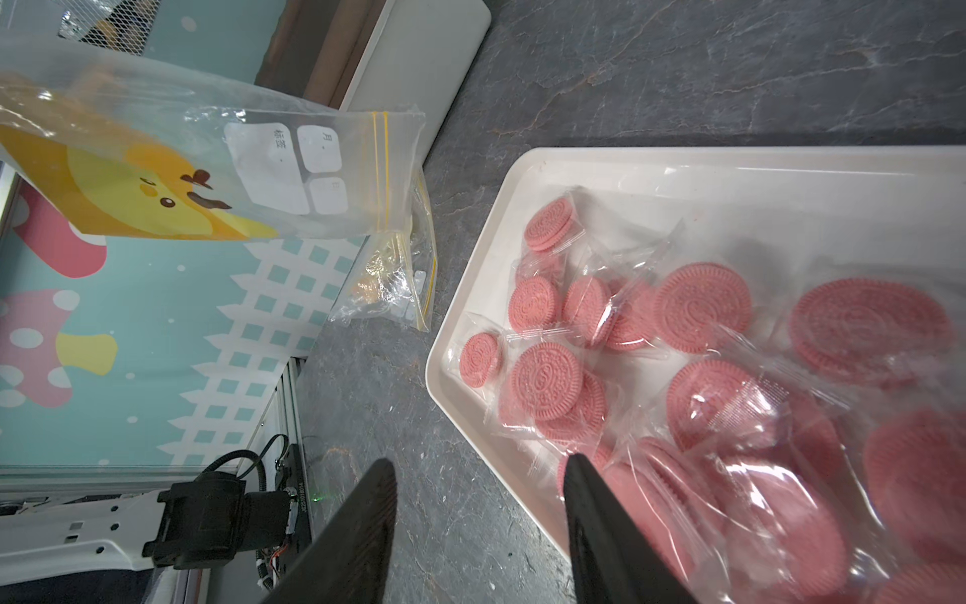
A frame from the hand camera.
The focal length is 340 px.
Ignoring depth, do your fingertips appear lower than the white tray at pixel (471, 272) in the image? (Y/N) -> Y
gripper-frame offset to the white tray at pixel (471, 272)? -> 6 mm to the left, 42 mm down, 236 mm forward
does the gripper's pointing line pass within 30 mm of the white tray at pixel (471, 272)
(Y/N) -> N
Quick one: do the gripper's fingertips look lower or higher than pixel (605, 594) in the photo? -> higher
